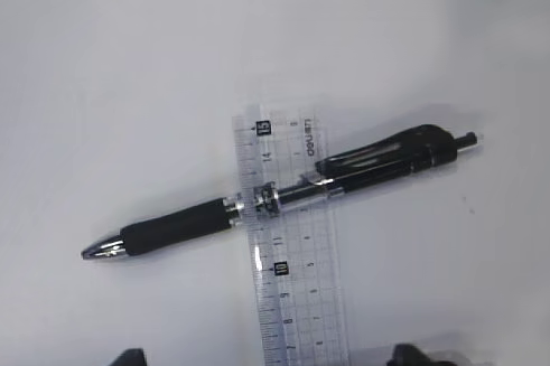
1. gripper has to go right for the ruler @ (291, 325)?
yep
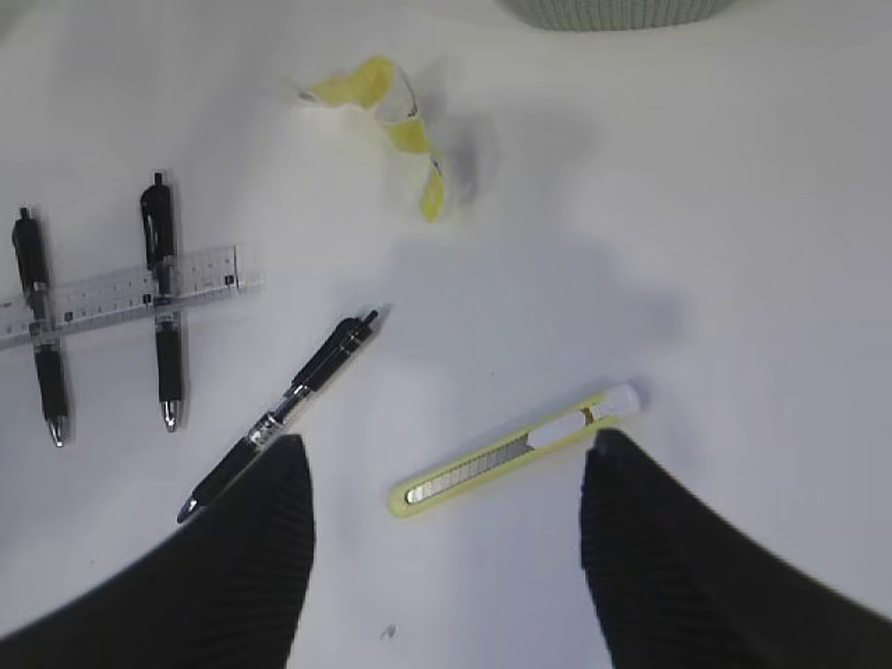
2. gripper has to go right for the yellow-green utility knife?
yep
